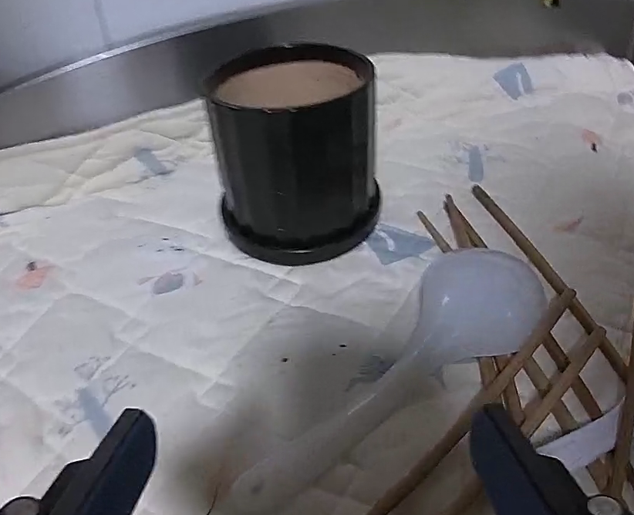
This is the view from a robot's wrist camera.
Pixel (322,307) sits 281mm from the camera.
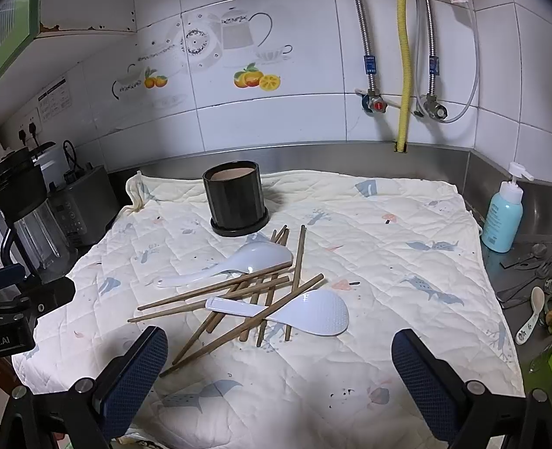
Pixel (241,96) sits 540mm from the camera.
